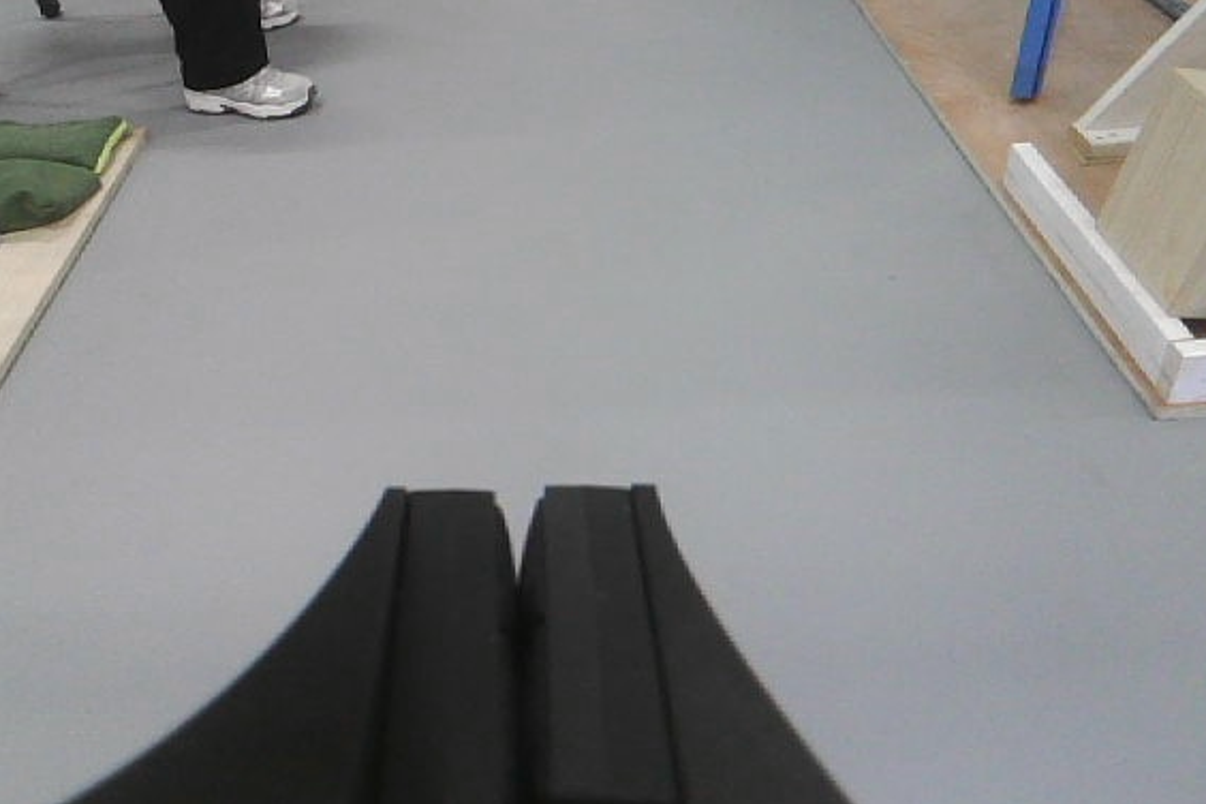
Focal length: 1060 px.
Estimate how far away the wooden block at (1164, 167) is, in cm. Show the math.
True size ≈ 27.9 cm
Endpoints: (1164, 88), (1164, 306)
Apparent size = 306 - 88 = 218 px
Distance from the camera = focal length · true size / apparent size = 1060 · 27.9 / 218 = 135.7 cm
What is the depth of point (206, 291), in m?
1.721
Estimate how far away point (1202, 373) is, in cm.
128.6
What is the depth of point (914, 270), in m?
1.614
